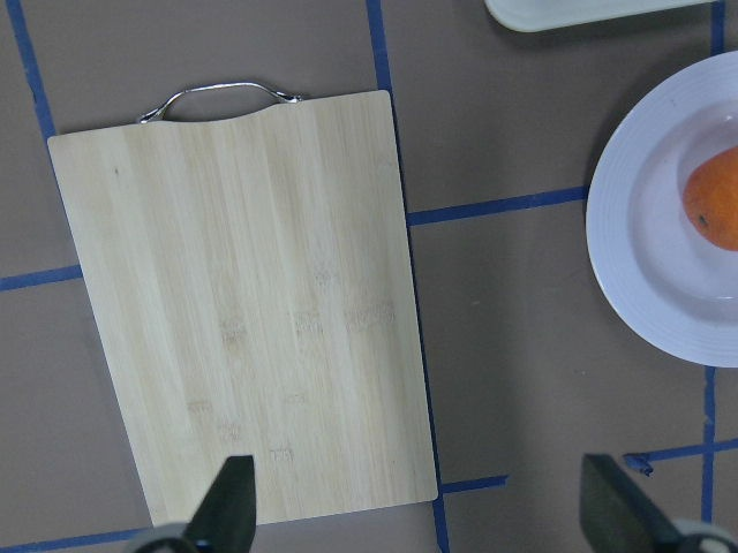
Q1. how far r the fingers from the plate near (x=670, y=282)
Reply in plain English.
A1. Close to 33.7 cm.

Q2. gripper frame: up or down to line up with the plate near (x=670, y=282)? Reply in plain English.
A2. The gripper should go up.

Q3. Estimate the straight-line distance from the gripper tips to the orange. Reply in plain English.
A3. My estimate: 32.4 cm.

